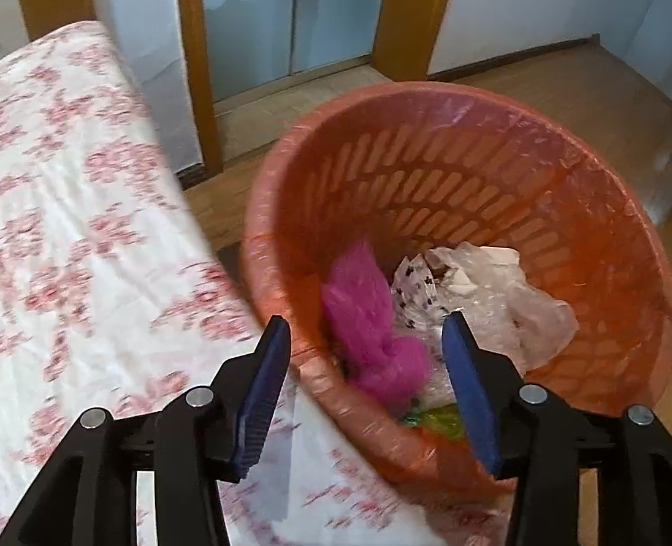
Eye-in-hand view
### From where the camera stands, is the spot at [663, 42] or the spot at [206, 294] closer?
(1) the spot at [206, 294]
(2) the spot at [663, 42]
1

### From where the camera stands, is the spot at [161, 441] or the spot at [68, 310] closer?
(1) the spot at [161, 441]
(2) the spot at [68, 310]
1

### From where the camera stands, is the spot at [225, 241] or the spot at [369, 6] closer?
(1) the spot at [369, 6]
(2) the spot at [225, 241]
2

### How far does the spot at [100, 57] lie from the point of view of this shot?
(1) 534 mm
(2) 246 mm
2

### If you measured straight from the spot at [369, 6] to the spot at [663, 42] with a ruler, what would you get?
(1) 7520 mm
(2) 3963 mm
2

